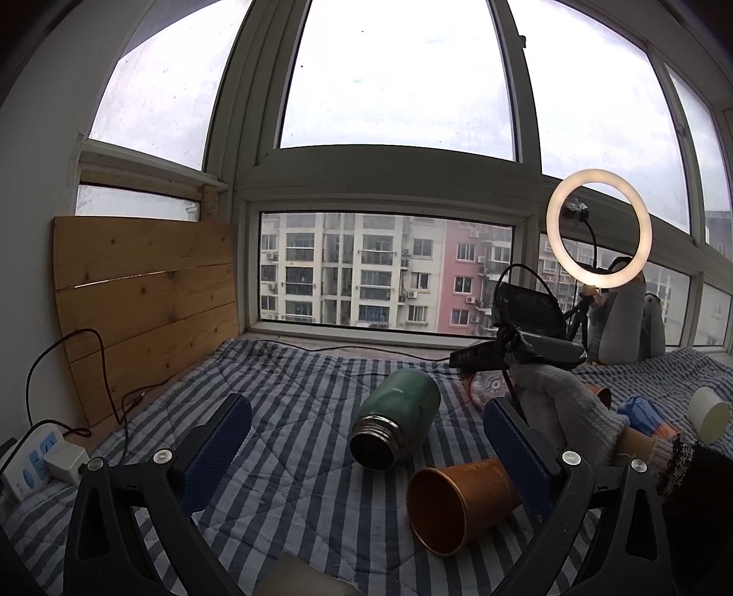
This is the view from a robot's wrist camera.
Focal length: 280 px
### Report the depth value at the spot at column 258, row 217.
Along the camera's viewing axis, the spot at column 258, row 217 is 646 mm out.

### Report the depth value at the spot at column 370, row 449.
Along the camera's viewing axis, the spot at column 370, row 449 is 236 mm out.

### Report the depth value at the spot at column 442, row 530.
Along the camera's viewing axis, the spot at column 442, row 530 is 169 mm out.

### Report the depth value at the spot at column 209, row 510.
Along the camera's viewing axis, the spot at column 209, row 510 is 163 mm out.

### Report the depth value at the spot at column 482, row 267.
Along the camera's viewing axis, the spot at column 482, row 267 is 634 mm out.

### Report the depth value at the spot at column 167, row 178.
Along the camera's viewing axis, the spot at column 167, row 178 is 383 mm out.

